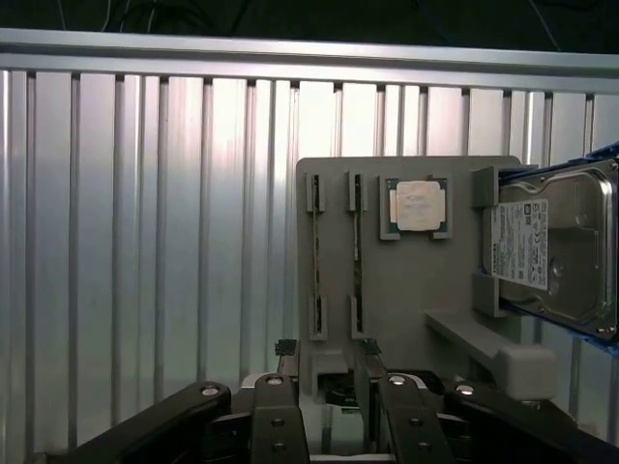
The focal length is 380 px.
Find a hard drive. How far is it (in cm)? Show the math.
Location: (551, 227)
Opposite edges: (550, 167), (550, 320)
Size in the image = 320 - 167 = 153 px
Actual size ≈ 10.3 cm
Distance from the camera = focal length · actual size / size in the image = 380 · 10.3 / 153 = 25.6 cm
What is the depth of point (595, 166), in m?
0.214
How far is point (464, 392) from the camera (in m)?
0.101
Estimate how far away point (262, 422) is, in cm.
8.4
